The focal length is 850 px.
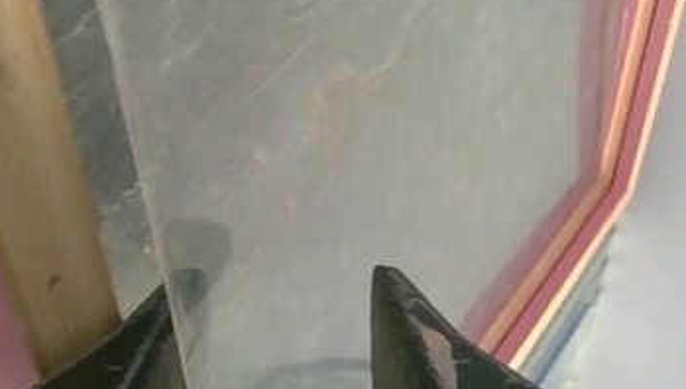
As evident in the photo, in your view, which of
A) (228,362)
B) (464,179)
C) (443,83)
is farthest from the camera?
(464,179)

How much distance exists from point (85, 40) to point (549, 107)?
0.245 meters

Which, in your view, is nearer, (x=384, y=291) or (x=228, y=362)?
(x=384, y=291)

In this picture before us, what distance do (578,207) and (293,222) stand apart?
0.258 metres

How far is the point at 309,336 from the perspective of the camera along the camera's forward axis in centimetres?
23.0

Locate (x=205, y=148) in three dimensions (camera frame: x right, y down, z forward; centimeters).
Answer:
(-2.6, -0.9, 15.9)

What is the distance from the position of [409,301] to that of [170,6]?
61 mm

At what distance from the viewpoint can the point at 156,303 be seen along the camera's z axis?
119 mm

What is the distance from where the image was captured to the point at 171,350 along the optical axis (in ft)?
0.353

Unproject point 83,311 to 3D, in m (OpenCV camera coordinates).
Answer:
(-0.035, 0.016, 0.112)

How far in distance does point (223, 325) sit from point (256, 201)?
0.030m

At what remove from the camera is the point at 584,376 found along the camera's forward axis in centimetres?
66.5

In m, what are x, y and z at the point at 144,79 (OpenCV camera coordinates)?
(-0.033, -0.019, 0.138)

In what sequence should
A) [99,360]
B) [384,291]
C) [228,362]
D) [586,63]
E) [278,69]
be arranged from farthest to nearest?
[586,63]
[228,362]
[278,69]
[384,291]
[99,360]

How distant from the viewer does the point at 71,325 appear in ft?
0.365

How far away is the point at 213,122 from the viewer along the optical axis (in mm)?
159

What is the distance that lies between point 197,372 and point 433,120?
0.105 m

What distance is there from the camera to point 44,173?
9.7 cm

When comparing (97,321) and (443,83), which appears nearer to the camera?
(97,321)

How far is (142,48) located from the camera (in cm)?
13.5

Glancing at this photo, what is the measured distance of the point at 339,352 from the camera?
25.2cm

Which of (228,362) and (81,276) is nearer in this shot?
(81,276)

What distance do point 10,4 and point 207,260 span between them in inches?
3.75
